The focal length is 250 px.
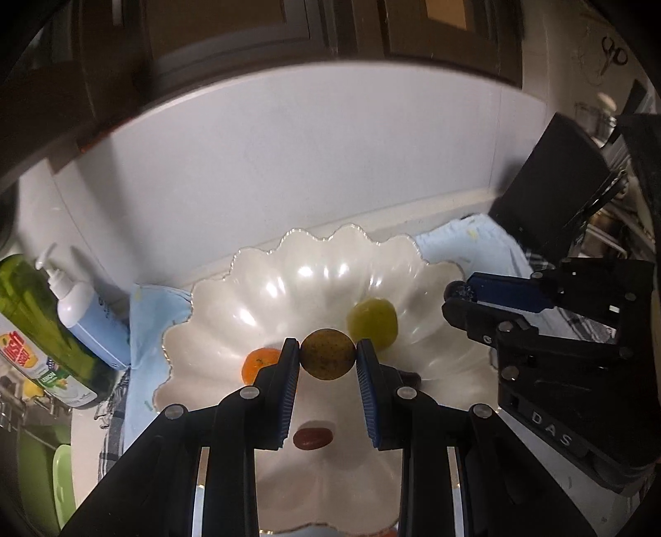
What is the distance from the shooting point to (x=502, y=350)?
0.284ft

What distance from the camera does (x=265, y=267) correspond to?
0.27 meters

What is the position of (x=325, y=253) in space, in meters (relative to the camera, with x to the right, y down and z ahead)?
(-0.002, -0.031, 0.283)

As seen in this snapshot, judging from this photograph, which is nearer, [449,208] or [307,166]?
[307,166]

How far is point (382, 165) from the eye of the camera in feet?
0.90

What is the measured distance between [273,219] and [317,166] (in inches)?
3.01

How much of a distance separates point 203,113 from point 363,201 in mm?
209

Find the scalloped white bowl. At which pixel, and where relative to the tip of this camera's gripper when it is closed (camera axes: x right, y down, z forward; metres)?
[289, 264], offset (-0.041, -0.053, 0.150)

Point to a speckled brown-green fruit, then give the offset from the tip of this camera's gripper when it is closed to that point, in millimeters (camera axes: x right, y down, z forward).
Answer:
(329,358), offset (1, 0, -21)

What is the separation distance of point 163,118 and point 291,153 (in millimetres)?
134

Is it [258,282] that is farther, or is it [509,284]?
[258,282]

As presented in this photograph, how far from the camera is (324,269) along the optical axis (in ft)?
0.93

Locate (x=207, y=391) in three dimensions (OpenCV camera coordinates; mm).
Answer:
(-109, 101, 197)

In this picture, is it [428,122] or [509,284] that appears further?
[428,122]

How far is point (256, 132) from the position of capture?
204 mm

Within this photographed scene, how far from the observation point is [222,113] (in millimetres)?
179

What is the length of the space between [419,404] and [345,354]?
0.05m

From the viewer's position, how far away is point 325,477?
14.7 cm

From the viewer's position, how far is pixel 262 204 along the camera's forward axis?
0.844ft
